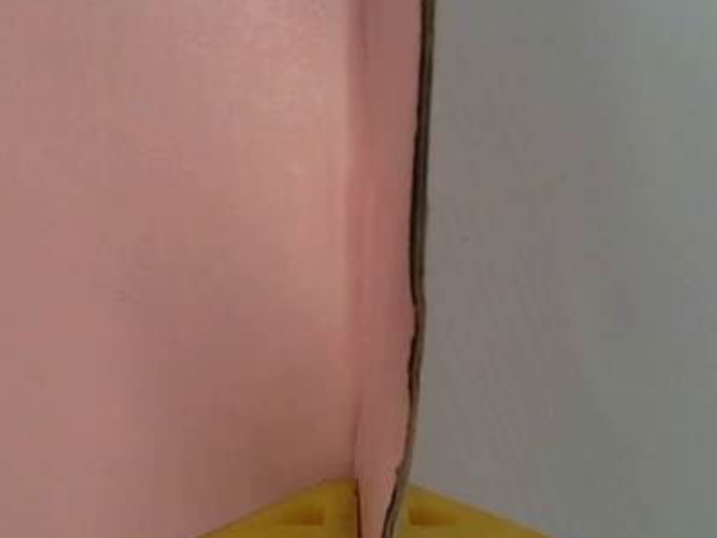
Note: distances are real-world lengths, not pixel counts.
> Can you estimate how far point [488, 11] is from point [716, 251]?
9.5 cm
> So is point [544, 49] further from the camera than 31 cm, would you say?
no
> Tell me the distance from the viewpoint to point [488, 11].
19.4 cm, roughly.
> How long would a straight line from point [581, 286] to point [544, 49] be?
Straight line: 6.8 cm.
